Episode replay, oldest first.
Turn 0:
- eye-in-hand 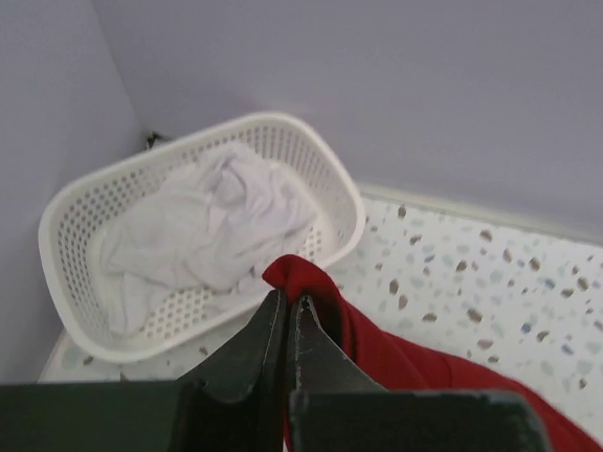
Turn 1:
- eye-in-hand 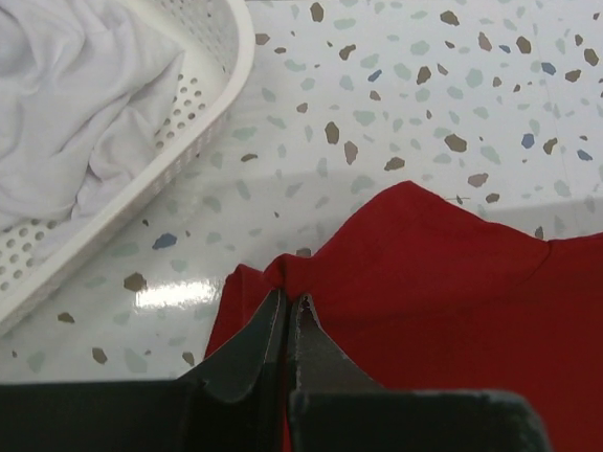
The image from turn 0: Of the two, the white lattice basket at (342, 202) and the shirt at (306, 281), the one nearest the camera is the shirt.
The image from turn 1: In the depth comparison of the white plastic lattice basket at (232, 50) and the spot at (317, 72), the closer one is the white plastic lattice basket at (232, 50).
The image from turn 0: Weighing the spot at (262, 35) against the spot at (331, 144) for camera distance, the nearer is the spot at (262, 35).
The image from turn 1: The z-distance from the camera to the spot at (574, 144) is 37.3 cm.
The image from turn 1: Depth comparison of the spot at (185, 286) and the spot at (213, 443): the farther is the spot at (185, 286).
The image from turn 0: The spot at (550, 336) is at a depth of 52.4 cm.
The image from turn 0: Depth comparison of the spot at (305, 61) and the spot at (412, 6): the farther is the spot at (305, 61).
